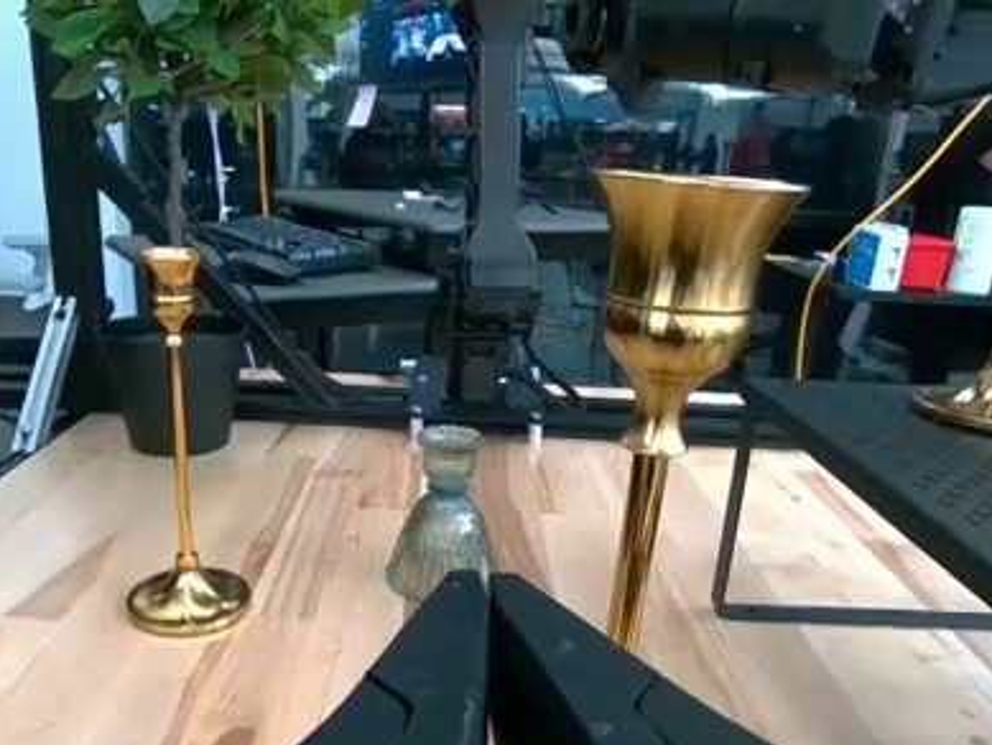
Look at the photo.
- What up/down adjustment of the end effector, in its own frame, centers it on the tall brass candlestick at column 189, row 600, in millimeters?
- Down by 173 millimeters.
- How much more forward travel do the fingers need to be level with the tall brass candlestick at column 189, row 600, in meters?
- 0.298 meters.
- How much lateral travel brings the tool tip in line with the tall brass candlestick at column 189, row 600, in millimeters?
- Left by 137 millimeters.
